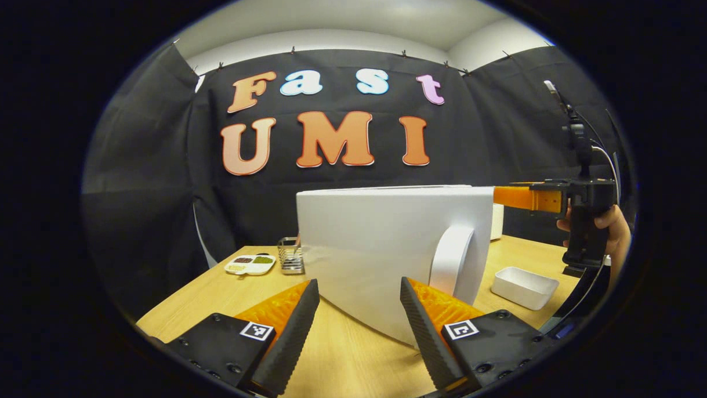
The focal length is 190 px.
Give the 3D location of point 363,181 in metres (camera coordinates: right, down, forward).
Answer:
(0.050, -0.093, 0.877)

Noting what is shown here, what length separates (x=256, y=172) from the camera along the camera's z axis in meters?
0.807

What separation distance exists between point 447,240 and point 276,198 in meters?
0.836

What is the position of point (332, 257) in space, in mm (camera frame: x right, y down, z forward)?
(-34, 108, 286)

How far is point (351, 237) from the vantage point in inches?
9.62

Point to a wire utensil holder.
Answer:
(290, 256)

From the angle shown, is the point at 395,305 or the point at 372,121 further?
the point at 372,121

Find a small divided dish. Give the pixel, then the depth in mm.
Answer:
(250,264), 504 mm

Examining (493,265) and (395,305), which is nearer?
(395,305)

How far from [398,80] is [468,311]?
1.212m

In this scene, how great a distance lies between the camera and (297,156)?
827 mm

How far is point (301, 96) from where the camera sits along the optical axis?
814mm

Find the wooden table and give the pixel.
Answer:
[356, 366]

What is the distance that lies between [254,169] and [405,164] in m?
0.746

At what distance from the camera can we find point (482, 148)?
0.841 m

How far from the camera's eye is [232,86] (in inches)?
28.85

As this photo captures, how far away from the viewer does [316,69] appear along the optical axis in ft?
2.696

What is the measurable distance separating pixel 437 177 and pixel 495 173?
0.381 m

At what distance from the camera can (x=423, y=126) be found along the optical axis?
0.878 m

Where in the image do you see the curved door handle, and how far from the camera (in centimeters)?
(452, 262), 11.5 centimeters

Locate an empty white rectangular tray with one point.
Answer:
(524, 286)

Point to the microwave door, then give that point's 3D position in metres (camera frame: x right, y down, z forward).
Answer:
(385, 244), at (0.035, 0.057, 0.198)
